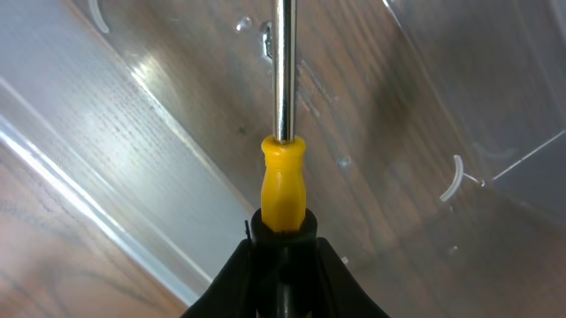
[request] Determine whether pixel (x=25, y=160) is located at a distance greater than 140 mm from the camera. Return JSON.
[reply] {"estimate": true}
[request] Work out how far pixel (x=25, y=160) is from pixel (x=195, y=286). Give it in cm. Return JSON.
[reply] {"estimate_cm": 16.2}
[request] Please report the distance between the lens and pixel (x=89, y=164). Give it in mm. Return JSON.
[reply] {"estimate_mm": 209}
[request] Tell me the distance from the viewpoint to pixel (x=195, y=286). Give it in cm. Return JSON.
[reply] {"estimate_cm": 24.8}
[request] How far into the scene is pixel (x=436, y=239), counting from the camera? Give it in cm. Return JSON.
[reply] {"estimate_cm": 24.1}
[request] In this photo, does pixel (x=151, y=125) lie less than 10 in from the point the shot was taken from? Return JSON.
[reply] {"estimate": true}
